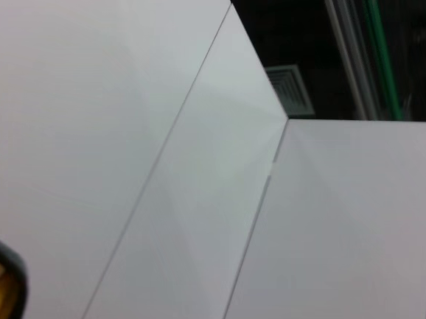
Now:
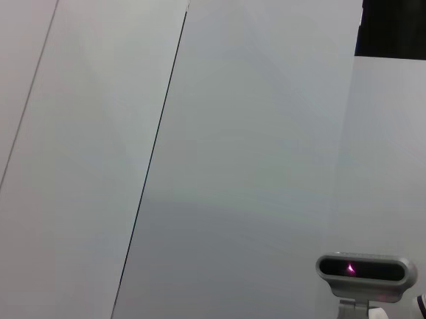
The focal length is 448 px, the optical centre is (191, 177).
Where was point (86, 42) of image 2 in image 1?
[175, 195]
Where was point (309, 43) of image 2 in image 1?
[389, 208]
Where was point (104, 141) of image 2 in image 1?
[181, 283]
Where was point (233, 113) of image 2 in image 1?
[310, 269]
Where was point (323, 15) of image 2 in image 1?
[402, 183]
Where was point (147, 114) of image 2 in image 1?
[225, 263]
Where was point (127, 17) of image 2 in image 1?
[213, 176]
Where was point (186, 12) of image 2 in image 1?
[269, 174]
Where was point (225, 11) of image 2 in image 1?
[305, 175]
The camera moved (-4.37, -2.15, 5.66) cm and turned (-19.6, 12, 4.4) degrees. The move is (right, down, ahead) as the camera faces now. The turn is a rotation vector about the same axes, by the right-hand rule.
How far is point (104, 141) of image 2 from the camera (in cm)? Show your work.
In image 1: (181, 283)
Lens distortion: small
With the camera's turn undone = (181, 283) rotated by (19.6, -12, -4.4) degrees = (88, 132)
Disparity in x = 88 - 104 = -16 px
Pixels from centre = 88 - 191 = -103 px
Depth = (focal length * move right - pixels from centre * move ahead) / disparity = (448 * (-4.37) - (-103) * 5.66) / (-16) = (-1957.76 - (-582.98)) / (-16) = -1374.78 / (-16) = 85.9 cm
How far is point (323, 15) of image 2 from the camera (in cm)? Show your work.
In image 1: (402, 183)
Lens distortion: small
With the camera's turn undone = (402, 183) rotated by (19.6, -12, -4.4) degrees = (298, 16)
Disparity in x = 298 - 323 = -25 px
Pixels from centre = 298 - 191 = 107 px
Depth = (focal length * move right - pixels from centre * move ahead) / disparity = (448 * (-4.37) - 107 * 5.66) / (-25) = (-1957.76 - 605.62) / (-25) = -2563.38 / (-25) = 102.5 cm
